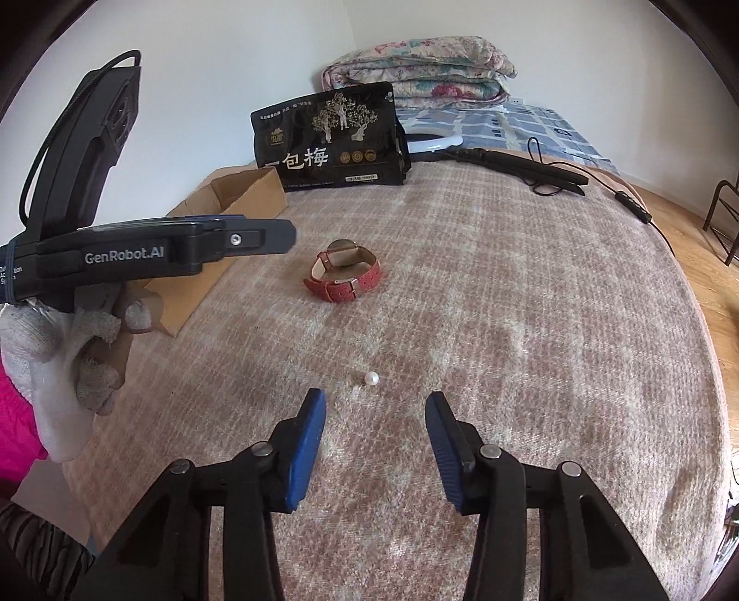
### When you look at this picture and think about how far things are from the camera, which would you say is nearer, the spot at (x=248, y=508) or the spot at (x=518, y=144)?
spot at (x=248, y=508)

### Compared with the spot at (x=259, y=469), is the spot at (x=359, y=284) farther from the camera? Write 1 for yes and 0 for no.
1

### How far from the spot at (x=336, y=367) is the spot at (x=342, y=526), in centimeters? Number only.
10.4

### Find the distance between the spot at (x=359, y=284) and the spot at (x=248, y=508). (Unit: centimeters) Number only.
18.6

### The spot at (x=342, y=526) and the spot at (x=336, y=367): which is further from the camera?
spot at (x=336, y=367)

### distance camera the spot at (x=341, y=537)
(Unit: centimeters) Number only.
12.0

